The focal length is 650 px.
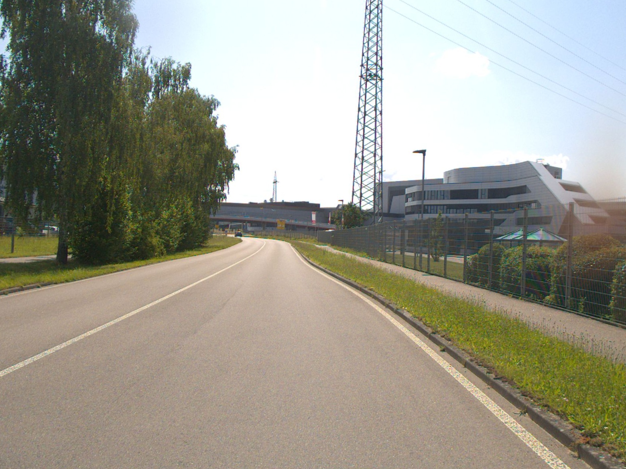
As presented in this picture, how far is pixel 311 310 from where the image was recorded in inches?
508

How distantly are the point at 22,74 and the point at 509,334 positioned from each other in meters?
23.8

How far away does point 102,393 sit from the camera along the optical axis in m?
6.36

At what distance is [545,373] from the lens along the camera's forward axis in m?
6.27

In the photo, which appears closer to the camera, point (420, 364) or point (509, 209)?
point (420, 364)

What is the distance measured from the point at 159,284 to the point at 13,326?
873 cm

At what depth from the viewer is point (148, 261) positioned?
31963mm

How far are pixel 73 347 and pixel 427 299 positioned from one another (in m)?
7.07

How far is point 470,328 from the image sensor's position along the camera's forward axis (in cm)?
917

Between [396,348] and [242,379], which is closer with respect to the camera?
[242,379]

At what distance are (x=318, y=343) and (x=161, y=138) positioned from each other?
1284 inches

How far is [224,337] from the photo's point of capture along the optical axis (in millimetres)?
9588

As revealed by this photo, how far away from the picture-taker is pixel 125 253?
110 ft

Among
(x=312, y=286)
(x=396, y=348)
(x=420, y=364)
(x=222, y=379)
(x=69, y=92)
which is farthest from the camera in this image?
(x=69, y=92)

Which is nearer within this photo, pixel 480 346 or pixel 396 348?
pixel 480 346

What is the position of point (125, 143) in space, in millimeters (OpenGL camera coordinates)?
(-7878, 3655, -27391)

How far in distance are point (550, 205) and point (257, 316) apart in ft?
22.5

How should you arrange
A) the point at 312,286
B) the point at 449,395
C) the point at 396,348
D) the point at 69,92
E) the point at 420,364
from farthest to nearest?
the point at 69,92, the point at 312,286, the point at 396,348, the point at 420,364, the point at 449,395

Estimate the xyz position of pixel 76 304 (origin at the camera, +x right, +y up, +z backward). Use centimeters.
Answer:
(-501, -142, -1380)

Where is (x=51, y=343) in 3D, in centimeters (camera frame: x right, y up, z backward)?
(-363, -145, -909)

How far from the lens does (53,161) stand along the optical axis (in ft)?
88.2

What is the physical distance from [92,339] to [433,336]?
4.93 meters

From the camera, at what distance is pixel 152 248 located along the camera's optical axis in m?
35.5
